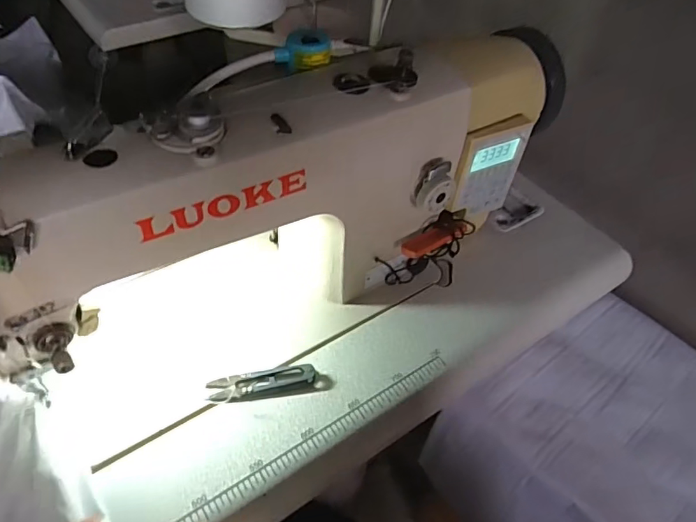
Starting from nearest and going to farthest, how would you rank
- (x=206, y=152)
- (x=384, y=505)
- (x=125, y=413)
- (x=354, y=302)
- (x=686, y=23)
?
1. (x=206, y=152)
2. (x=125, y=413)
3. (x=354, y=302)
4. (x=686, y=23)
5. (x=384, y=505)

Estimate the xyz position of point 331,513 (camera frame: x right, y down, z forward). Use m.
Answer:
(-0.022, 0.336, 0.656)

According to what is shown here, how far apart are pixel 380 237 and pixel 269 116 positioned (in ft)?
0.569

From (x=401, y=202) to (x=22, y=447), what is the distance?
0.384 metres

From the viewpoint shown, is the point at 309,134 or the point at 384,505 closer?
the point at 309,134

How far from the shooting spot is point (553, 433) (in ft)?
2.154

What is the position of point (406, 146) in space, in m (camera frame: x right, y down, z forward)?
(0.051, -0.099, 0.438)

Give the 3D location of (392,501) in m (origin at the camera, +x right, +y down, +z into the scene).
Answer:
(0.099, 0.536, 1.104)

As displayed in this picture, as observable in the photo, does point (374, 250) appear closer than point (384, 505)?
Yes

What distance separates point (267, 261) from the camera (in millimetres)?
576

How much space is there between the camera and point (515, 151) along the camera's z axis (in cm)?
51.3

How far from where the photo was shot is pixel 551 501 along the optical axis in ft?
2.031

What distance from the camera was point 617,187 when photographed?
105.6 centimetres

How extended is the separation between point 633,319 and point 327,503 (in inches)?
21.33

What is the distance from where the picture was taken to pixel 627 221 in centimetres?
105.8

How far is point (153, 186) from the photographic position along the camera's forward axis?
1.064 feet

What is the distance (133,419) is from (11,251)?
215mm

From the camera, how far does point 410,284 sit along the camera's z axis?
559 mm

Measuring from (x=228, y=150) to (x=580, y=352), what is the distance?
61.5 centimetres

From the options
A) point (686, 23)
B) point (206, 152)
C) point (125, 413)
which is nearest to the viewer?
point (206, 152)

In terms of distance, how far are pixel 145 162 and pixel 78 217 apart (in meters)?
0.055

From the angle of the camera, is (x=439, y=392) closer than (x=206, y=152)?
No

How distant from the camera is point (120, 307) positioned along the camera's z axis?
526mm
